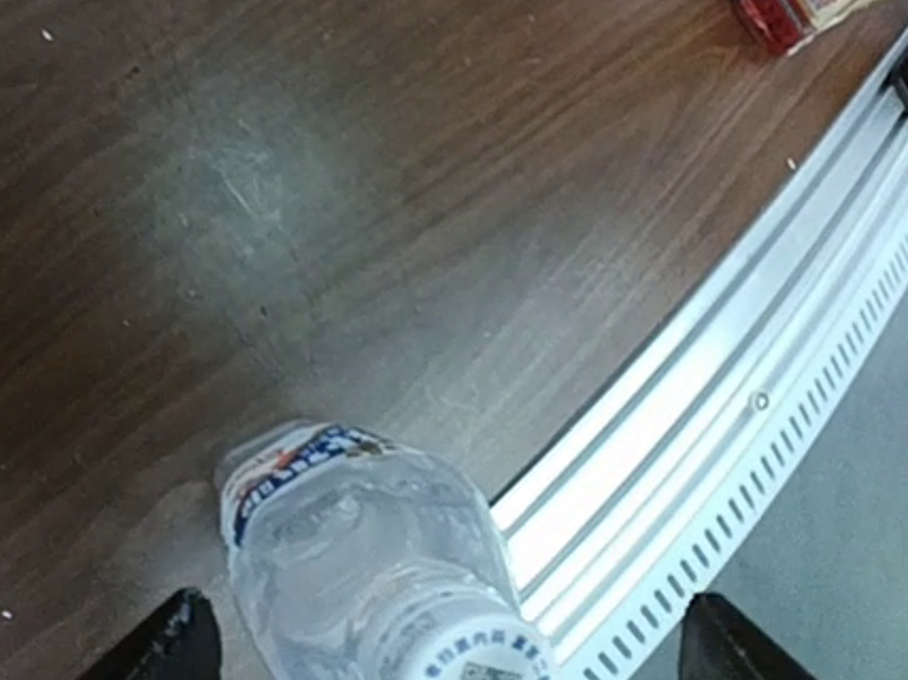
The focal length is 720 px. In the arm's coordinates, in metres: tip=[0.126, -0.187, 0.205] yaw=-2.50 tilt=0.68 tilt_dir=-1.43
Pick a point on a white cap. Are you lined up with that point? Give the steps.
White cap: pixel (462, 668)
Where the gripper would land if lowered vertically: (414, 603)
Offset right in the picture ≈ 0.006 m
Offset up in the picture ≈ -0.009 m
Picture right, in the arm's axes = (cos(yaw), sin(yaw)) = (cos(-2.50), sin(-2.50)) = (-0.801, -0.598)
Picture up, in the arm's axes = (-sin(yaw), cos(yaw)) = (0.598, -0.801)
Move = offset right × picture right + offset up × picture up = 0.006 × (-0.801, -0.598) + (-0.009) × (0.598, -0.801) = (-0.010, 0.004) m
New position = tip + move = (0.126, -0.187) + (-0.010, 0.004) = (0.116, -0.183) m
Distance to move = √((-0.010)² + 0.004²) = 0.011 m
Lined up (within 0.02 m)? 0.011 < 0.02, so yes
